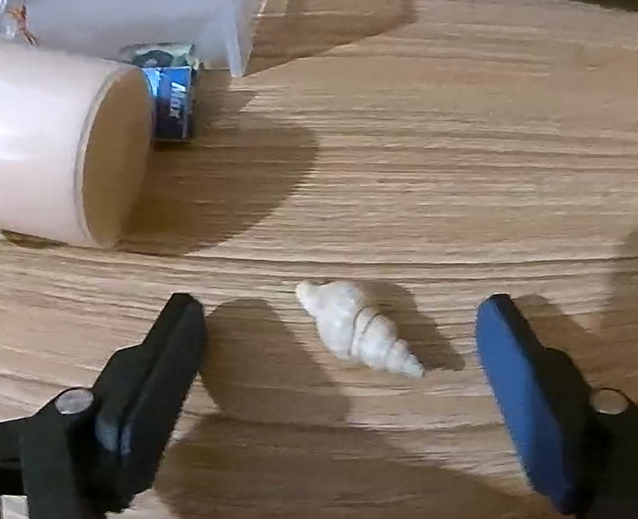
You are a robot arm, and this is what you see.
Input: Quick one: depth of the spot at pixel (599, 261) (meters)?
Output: Roughly 0.134 m.
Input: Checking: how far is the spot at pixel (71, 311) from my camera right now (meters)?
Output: Maybe 0.132 m.
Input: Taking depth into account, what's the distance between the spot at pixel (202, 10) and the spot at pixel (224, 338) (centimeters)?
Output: Straight line: 12.3 cm.
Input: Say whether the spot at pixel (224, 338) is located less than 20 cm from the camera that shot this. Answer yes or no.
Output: Yes.
